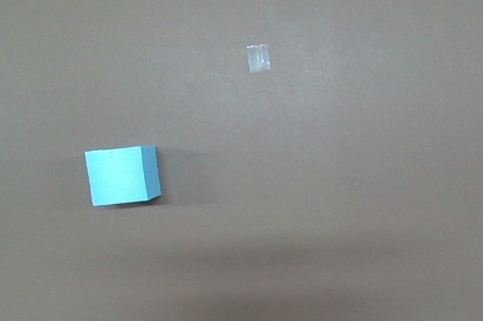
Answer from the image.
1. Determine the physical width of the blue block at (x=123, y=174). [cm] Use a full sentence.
Side to side, the width of the blue block at (x=123, y=174) is about 7.3 cm.
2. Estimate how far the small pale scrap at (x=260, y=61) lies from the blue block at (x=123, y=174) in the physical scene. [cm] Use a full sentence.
A straight line from the blue block at (x=123, y=174) to the small pale scrap at (x=260, y=61) would be 20.1 cm long.
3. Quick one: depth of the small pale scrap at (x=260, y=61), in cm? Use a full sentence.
The small pale scrap at (x=260, y=61) has a depth from the camera of 51.9 cm.
